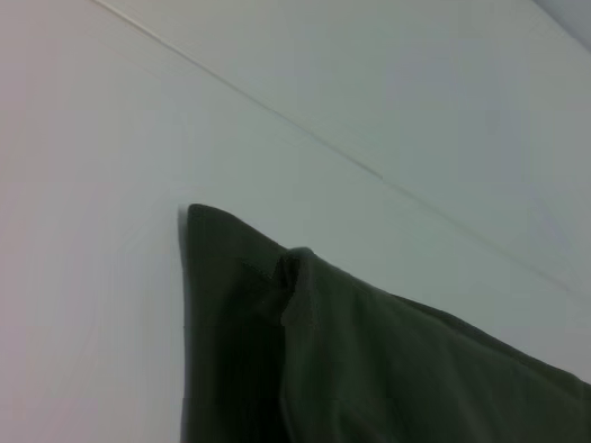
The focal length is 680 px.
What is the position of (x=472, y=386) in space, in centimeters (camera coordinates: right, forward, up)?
(8.1, 31.2, -7.6)

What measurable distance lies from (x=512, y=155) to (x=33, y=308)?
1.429 ft

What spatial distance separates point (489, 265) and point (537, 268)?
6.4cm

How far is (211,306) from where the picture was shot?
237 millimetres

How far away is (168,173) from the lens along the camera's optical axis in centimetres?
26.7

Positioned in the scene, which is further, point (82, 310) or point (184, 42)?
point (184, 42)

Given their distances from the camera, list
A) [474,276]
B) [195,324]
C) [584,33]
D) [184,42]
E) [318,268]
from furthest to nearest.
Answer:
1. [584,33]
2. [474,276]
3. [184,42]
4. [318,268]
5. [195,324]

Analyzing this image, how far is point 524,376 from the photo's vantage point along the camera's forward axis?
1.151ft

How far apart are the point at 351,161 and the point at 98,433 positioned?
0.719 feet

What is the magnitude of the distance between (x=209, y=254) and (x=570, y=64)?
781 mm

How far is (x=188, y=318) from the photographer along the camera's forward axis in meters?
0.231

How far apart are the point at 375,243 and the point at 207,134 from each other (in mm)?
99

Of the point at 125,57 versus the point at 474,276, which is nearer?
the point at 125,57

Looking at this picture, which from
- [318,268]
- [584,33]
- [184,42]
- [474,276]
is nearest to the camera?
[318,268]

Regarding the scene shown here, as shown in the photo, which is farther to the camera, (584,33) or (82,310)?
(584,33)

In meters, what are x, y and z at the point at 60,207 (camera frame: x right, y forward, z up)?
(-0.076, 0.224, 0.004)

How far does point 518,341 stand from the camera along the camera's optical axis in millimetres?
373

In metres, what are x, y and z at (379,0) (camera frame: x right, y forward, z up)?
(0.067, 0.551, 0.175)

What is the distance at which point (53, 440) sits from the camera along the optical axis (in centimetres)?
17.8

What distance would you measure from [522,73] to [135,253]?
58.3 cm

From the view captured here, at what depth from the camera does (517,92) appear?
0.658 metres

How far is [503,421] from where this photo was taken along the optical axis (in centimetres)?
31.4

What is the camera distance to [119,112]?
0.269 m
